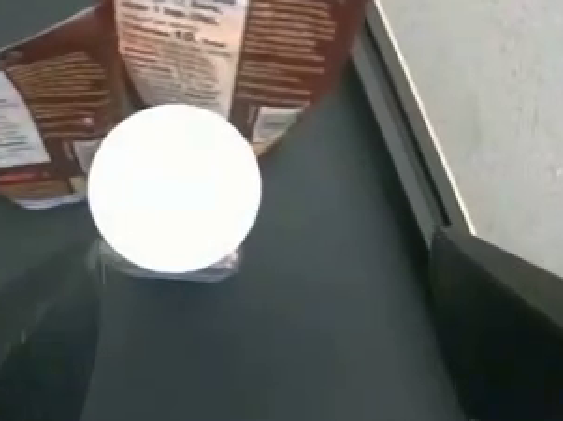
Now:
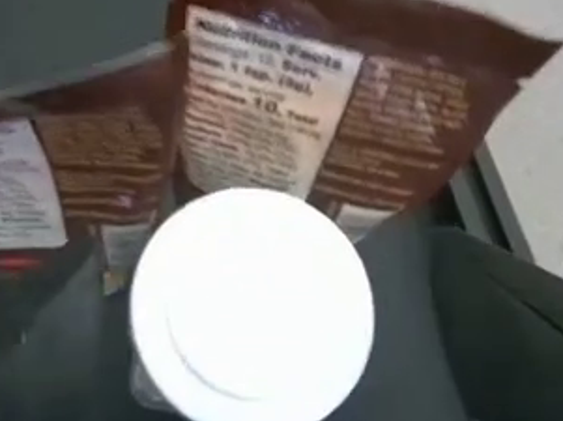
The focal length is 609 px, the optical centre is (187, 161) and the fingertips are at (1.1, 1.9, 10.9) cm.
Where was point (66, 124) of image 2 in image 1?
[30, 69]
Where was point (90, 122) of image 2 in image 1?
[48, 66]
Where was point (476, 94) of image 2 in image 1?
[337, 14]
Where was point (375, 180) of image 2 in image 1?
[280, 85]
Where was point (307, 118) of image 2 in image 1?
[217, 43]
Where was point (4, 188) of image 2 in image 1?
out of view
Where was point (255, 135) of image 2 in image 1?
[182, 59]
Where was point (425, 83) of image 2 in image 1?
[299, 9]
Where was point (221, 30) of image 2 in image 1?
out of view
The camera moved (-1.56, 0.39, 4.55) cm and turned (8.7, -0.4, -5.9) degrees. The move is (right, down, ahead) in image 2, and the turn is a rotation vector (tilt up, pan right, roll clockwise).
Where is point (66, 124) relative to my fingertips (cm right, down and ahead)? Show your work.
Same point in image 1: (30, 69)
Lens distortion: small
Without the rotation = (30, 69) rotated by (-8.7, 0.4, 5.9) degrees = (42, 147)
Shift in x = 42 − 66 = -24 px
Pixels from centre = 42 − 187 = -145 px
Depth = (focal length × move right − pixels from centre × move ahead) ÷ shift = (609 × (-1.56) − (-145) × 4.55) ÷ (-24) = (-950.04 − (-659.75)) ÷ (-24) = -290.29 ÷ (-24) = 12.1 cm
Right of the camera = (x − centre x) × depth ÷ focal length = (66 − 187) × 12.1 ÷ 609 = -2.4 cm
Down from the camera = (y − centre y) × depth ÷ focal length = (124 − 161) × 12.1 ÷ 609 = -0.7 cm
From the fingertips = (right, down, depth) − fingertips = (-2.4, -0.7, 12.1) − (1.1, 1.9, 10.9) = (-3.5, -2.6, 1.2) cm
Between the fingers? no
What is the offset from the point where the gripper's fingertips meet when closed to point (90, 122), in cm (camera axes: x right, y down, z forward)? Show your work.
Same point in image 1: (48, 66)
Lens distortion: small
Without the rotation = (48, 66) rotated by (-8.7, 0.4, 5.9) degrees = (60, 146)
Shift in x = 60 − 90 = -30 px
Pixels from centre = 60 − 187 = -127 px
Depth = (focal length × move right − pixels from centre × move ahead) ÷ shift = (609 × (-1.56) − (-127) × 4.55) ÷ (-30) = (-950.04 − (-577.85)) ÷ (-30) = -372.19 ÷ (-30) = 12.4 cm
Right of the camera = (x − centre x) × depth ÷ focal length = (90 − 187) × 12.4 ÷ 609 = -2.0 cm
Down from the camera = (y − centre y) × depth ÷ focal length = (122 − 161) × 12.4 ÷ 609 = -0.8 cm
From the fingertips = (right, down, depth) − fingertips = (-2.0, -0.8, 12.4) − (1.1, 1.9, 10.9) = (-3.1, -2.7, 1.5) cm
Between the fingers? no
